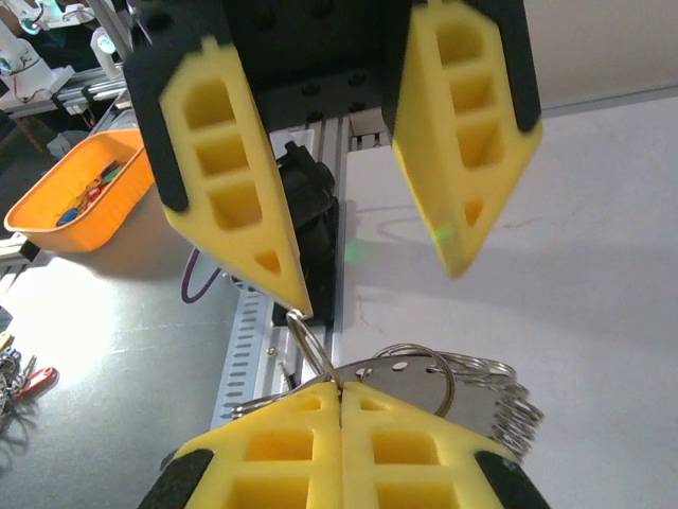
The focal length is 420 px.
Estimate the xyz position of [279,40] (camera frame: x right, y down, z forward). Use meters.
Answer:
(-0.017, -0.061, 0.118)

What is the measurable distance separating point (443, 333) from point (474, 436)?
1.169 feet

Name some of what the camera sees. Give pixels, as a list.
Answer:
- keys [506,407]
- keyring [307,345]

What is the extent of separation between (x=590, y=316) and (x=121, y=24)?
0.709 m

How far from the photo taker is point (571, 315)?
394 millimetres

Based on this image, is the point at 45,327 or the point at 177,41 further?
the point at 45,327

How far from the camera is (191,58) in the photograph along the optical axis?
0.091 m

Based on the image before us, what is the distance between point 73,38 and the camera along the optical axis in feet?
3.441

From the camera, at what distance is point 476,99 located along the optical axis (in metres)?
0.099

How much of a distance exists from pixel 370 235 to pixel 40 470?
0.427 meters

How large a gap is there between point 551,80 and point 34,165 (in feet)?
10.578

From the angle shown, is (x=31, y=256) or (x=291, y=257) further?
(x=31, y=256)

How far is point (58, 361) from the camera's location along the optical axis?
50.0cm

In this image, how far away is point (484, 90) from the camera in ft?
0.317

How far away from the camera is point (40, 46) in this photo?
1.078 meters

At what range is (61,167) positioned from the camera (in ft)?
2.306

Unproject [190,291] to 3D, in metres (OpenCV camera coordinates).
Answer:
(-0.186, 0.046, 0.527)

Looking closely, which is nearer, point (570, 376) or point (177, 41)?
point (177, 41)
